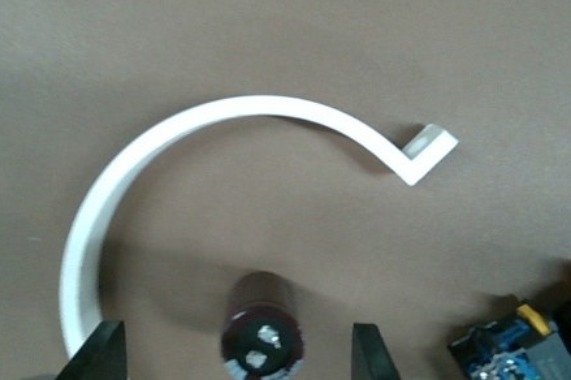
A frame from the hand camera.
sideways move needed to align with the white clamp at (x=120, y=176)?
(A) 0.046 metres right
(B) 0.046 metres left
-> B
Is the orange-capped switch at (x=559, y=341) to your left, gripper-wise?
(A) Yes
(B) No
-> B
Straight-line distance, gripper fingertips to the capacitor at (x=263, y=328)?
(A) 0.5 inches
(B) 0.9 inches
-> A
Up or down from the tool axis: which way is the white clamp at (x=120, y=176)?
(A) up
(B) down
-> A
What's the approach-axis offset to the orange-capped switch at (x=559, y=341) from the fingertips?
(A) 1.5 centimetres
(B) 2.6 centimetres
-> B
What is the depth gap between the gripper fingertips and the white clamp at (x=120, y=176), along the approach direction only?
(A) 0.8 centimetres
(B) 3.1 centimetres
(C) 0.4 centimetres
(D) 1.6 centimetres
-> B
